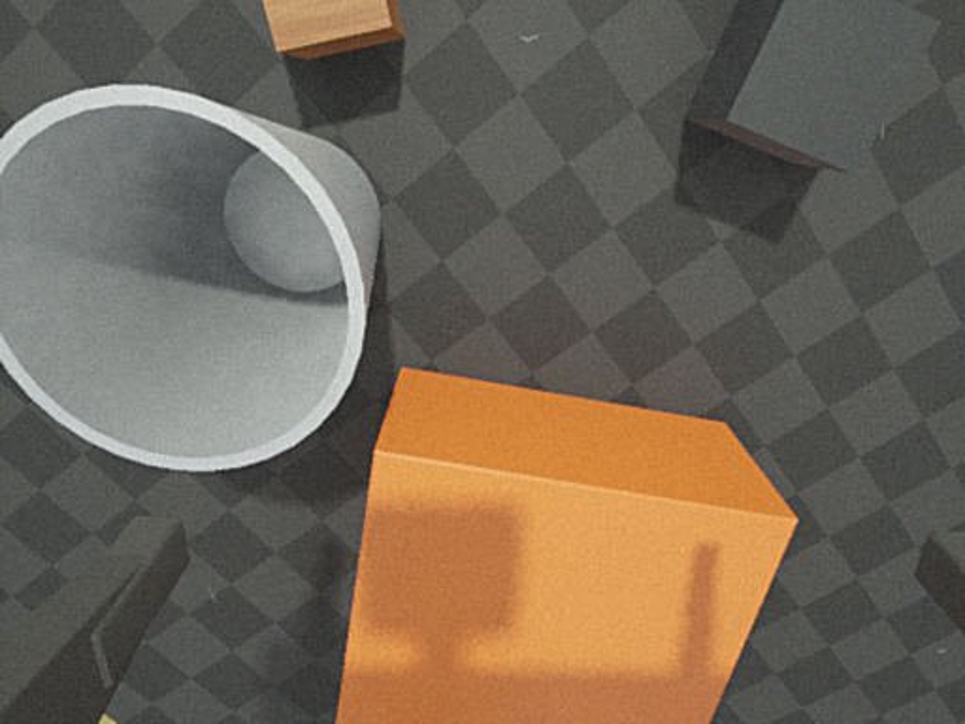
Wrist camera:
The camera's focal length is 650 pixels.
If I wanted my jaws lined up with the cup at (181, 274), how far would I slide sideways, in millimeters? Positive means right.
-96
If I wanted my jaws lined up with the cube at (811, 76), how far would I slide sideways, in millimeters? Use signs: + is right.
71
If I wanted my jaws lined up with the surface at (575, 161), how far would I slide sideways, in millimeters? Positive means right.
18
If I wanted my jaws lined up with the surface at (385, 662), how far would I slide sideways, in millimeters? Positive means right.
-41
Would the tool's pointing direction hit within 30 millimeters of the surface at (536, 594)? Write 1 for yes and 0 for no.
0
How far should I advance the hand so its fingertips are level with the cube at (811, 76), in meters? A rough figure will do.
0.10
